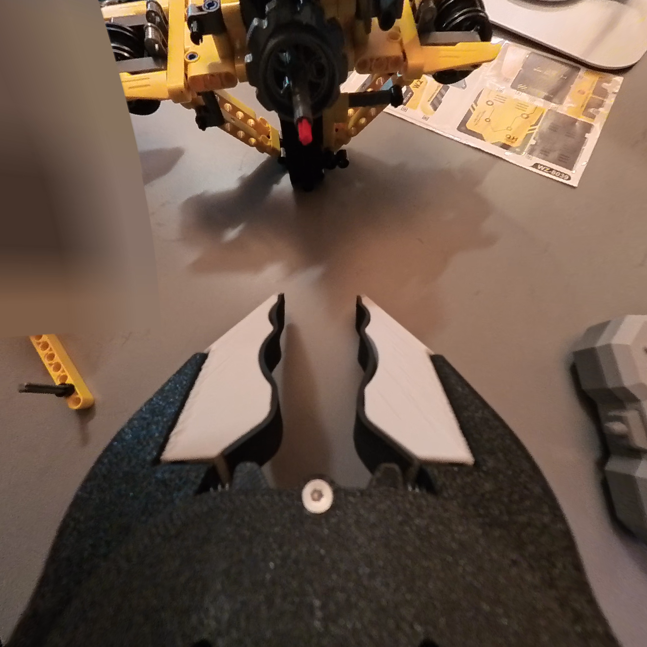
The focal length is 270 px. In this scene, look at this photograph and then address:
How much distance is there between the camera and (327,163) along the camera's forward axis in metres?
0.176

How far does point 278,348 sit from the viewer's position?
11.7 cm

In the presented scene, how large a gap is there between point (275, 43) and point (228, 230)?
0.108 metres

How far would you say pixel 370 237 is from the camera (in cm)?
18.1

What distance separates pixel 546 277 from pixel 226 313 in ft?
0.655

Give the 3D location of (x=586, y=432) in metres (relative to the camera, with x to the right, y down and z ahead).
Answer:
(0.137, 0.057, 0.142)

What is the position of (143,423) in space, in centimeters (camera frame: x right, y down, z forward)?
(-4.6, 2.6, 7.0)

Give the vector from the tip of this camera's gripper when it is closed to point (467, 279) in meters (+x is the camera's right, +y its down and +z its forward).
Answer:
(0.090, -0.013, 0.017)

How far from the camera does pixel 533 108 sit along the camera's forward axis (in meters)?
0.212

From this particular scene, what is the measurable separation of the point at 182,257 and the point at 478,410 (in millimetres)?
184

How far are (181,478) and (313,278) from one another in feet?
0.433

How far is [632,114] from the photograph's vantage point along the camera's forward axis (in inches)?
8.16

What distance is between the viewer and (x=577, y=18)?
0.779 feet

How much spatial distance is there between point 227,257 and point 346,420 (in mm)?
125

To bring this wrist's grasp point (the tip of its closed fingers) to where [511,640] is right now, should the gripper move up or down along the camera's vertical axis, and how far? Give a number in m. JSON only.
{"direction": "down", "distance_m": 0.058}

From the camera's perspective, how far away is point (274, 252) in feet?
0.587

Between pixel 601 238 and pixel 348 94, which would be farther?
pixel 601 238

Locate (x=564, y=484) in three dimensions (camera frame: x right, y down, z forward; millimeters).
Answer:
(120, 80, 135)

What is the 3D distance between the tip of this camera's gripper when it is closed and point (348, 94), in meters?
0.115

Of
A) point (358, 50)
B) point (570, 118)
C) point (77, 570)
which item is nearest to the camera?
point (77, 570)

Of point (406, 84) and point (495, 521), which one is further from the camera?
point (406, 84)

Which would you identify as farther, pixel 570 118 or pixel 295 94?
pixel 570 118

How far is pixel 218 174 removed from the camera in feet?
0.654

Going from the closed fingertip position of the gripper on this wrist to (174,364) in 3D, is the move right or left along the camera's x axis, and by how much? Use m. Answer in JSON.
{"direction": "left", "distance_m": 0.086}

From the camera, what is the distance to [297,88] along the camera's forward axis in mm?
104

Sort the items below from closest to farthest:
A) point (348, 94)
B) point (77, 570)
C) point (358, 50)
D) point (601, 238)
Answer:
1. point (77, 570)
2. point (358, 50)
3. point (348, 94)
4. point (601, 238)

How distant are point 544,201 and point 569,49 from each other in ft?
0.525
